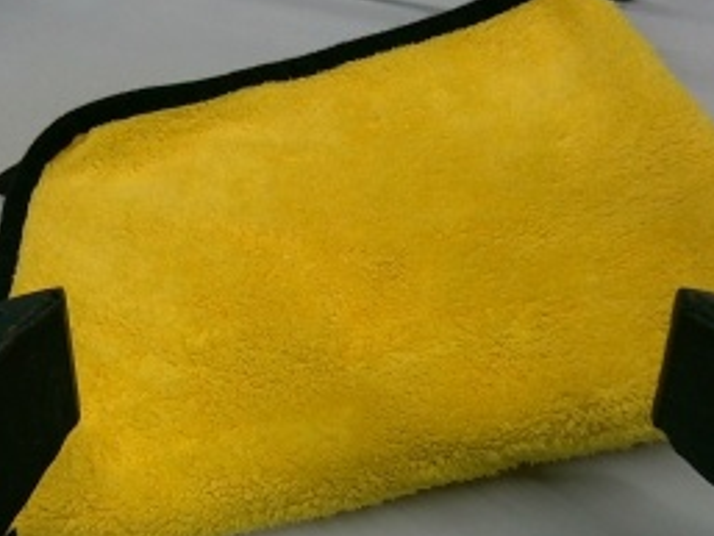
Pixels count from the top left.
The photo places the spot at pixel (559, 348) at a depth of 6 in.
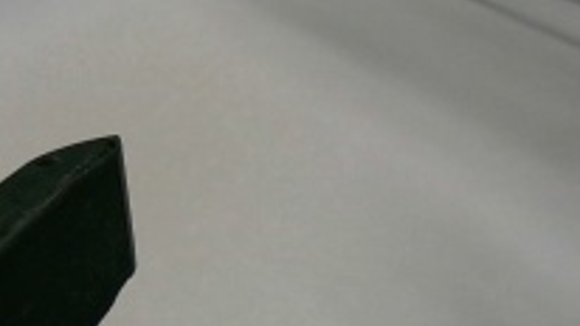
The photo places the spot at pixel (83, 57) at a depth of 12 in.
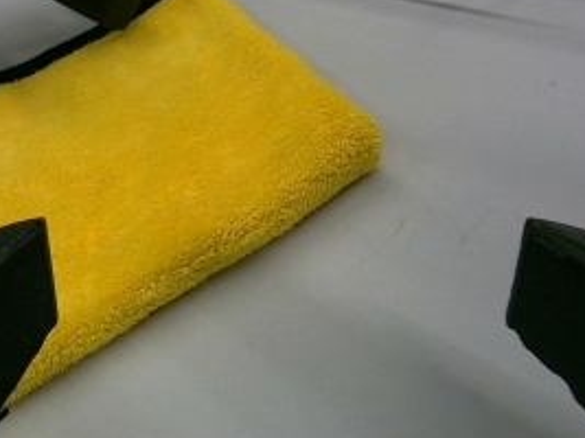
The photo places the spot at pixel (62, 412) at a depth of 5 in.
